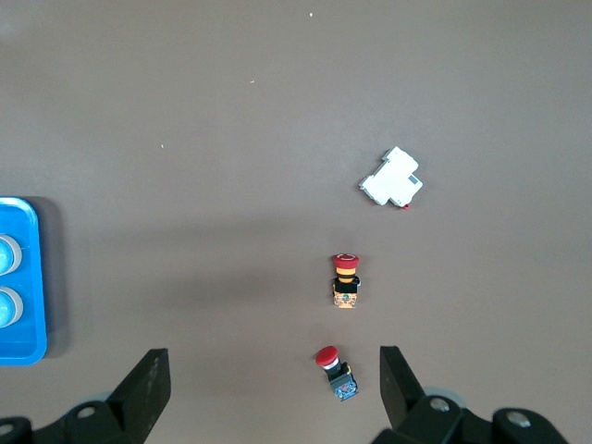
Straight-line range from the fingertips to the red-topped button at (344,261): 0.374 meters.
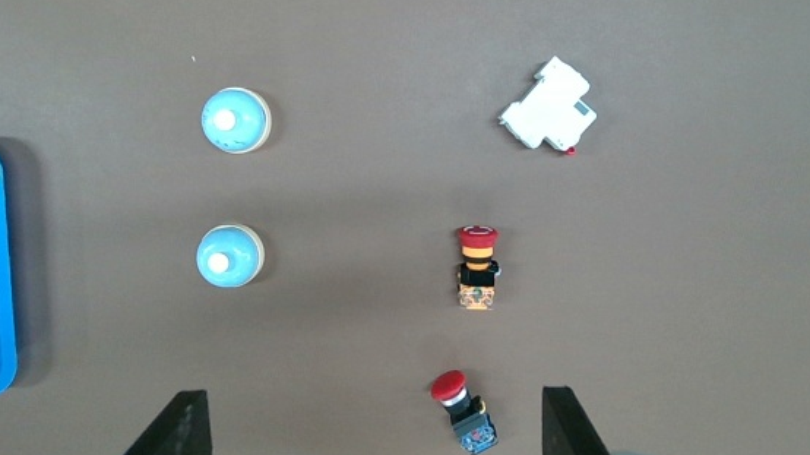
Straight-line range from the fingertips to the red-topped button at (449,384): 0.424 meters.
